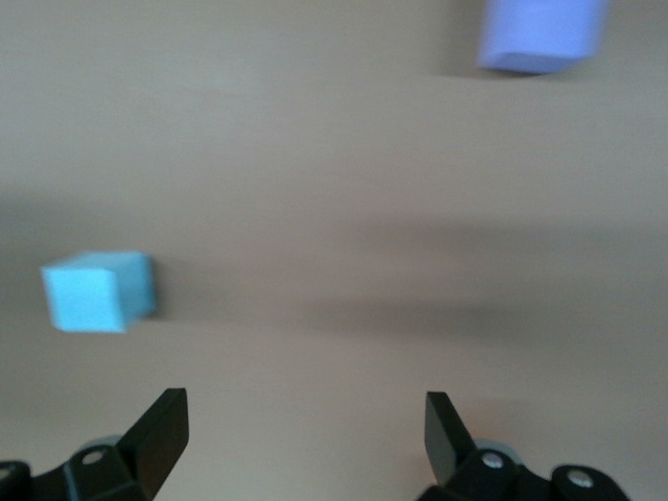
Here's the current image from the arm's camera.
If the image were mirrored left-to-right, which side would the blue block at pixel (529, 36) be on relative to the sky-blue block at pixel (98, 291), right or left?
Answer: left
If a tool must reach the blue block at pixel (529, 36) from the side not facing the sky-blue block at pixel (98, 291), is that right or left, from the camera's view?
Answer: right
